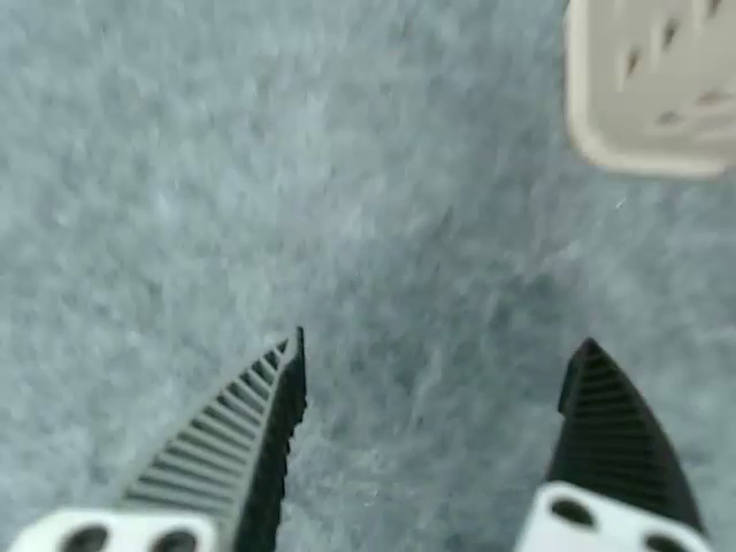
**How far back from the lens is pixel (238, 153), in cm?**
16.5 cm, roughly.

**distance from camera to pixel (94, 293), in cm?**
Roughly 16.0 cm.

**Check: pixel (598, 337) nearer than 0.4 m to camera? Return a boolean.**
True

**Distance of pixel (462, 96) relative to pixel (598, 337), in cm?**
Roughly 9.0 cm.

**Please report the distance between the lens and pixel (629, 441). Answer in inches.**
3.6 in, roughly.

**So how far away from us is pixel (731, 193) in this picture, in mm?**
173 mm.

